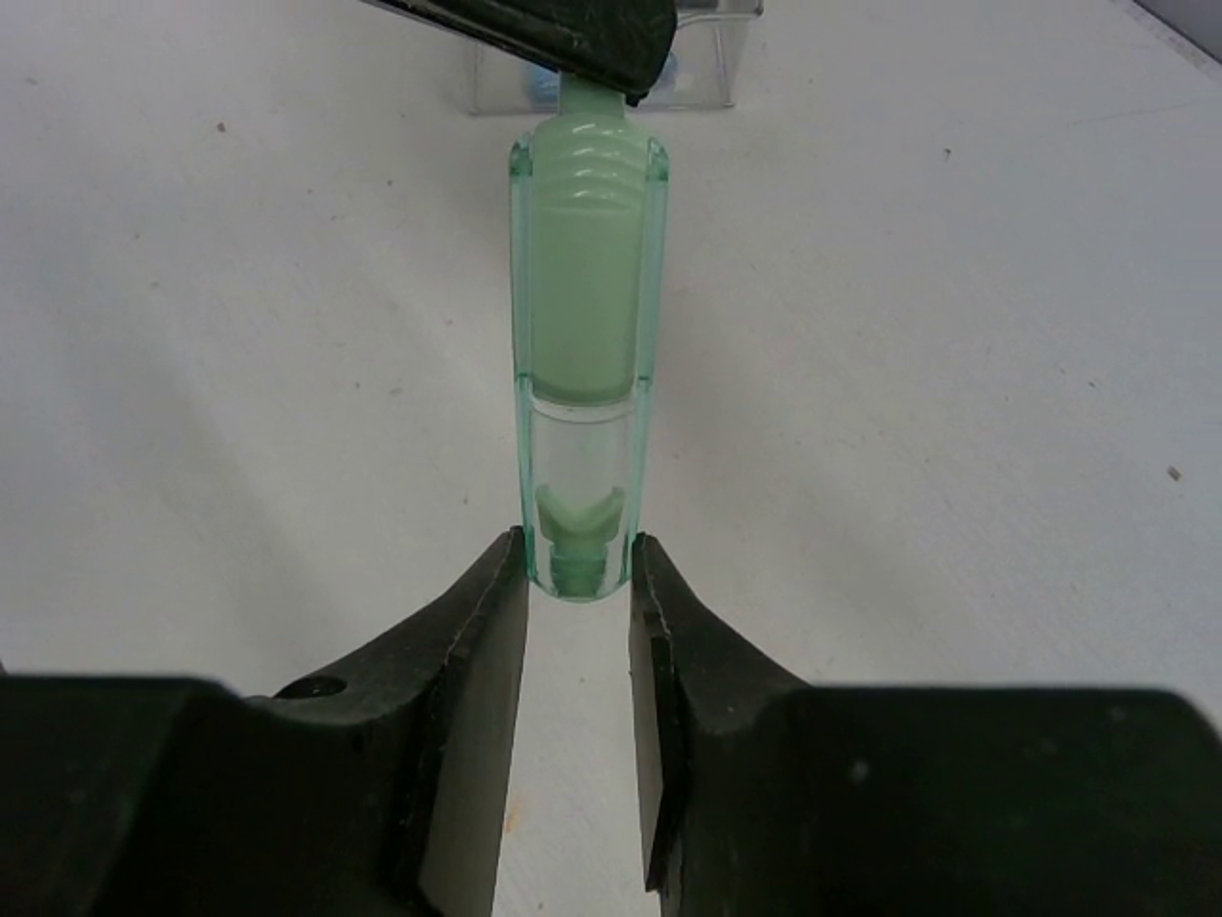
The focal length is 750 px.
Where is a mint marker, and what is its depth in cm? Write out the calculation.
Pixel: (587, 176)
Opposite edges: (514, 338), (655, 338)
Size in pixels = 655 - 514 = 141 px
Actual size ≈ 2.6 cm
Depth = focal length × actual size / size in pixels = 750 × 2.6 / 141 = 13.8 cm
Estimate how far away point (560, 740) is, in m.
0.310
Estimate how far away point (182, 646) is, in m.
0.320
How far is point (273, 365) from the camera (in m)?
0.367
